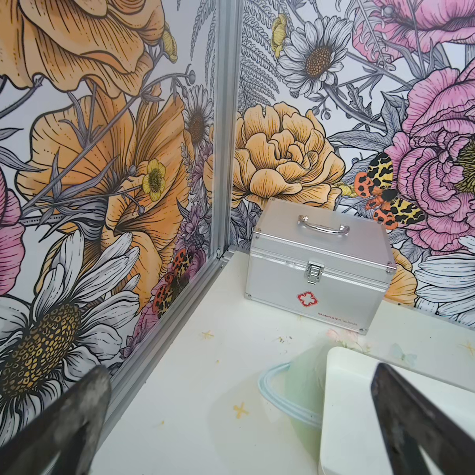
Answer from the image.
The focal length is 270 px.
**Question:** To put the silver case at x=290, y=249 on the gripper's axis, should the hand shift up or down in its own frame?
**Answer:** down

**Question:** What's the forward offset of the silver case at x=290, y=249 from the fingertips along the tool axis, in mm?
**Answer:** 357 mm

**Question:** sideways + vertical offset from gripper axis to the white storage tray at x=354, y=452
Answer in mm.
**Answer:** 150 mm right; 332 mm down

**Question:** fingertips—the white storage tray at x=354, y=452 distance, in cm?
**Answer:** 38.8 cm

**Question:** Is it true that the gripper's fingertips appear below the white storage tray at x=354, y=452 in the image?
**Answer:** no

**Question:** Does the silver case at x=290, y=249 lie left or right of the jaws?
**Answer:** right

